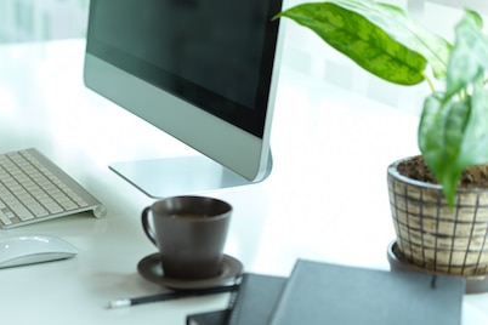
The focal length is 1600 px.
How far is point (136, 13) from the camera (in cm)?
222.0
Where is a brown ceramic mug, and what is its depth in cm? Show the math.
Location: (188, 234)
Edge pixels: (164, 199), (216, 274)
Span in the image = √((216 - 164)² + (274 - 199)²) = 91 px
Actual span ≈ 9.5 cm
Depth = focal length · actual span / span in the image = 1600 · 9.5 / 91 = 167.0 cm
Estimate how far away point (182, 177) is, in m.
2.075
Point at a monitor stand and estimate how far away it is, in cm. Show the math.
Location: (179, 175)
Edge pixels: (111, 169), (270, 170)
Span in the image = √((270 - 111)² + (170 - 169)²) = 159 px
Actual span ≈ 20.8 cm
Depth = focal length · actual span / span in the image = 1600 · 20.8 / 159 = 209.3 cm
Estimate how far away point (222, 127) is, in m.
1.931
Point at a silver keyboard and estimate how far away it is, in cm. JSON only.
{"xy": [24, 188], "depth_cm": 201.0}
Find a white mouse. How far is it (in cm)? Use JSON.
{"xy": [24, 251], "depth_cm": 174.1}
